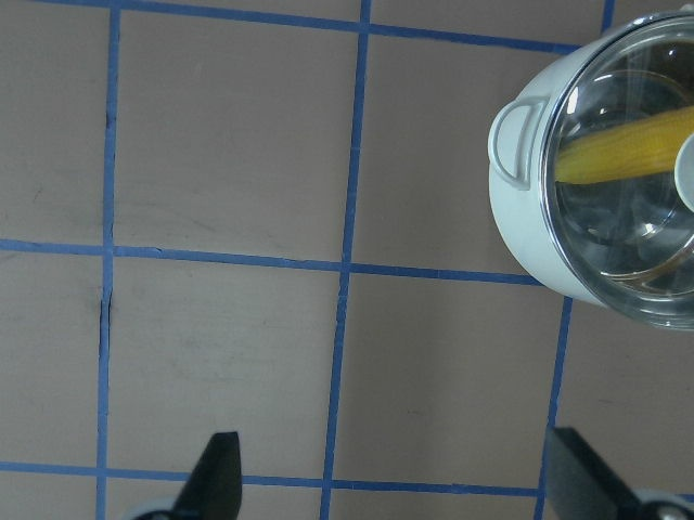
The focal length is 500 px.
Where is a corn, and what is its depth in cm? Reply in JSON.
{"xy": [637, 148], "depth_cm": 43.0}
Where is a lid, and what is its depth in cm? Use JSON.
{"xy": [618, 203], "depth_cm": 48.5}
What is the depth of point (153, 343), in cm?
52.0
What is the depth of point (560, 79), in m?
0.39
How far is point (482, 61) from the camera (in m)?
0.50
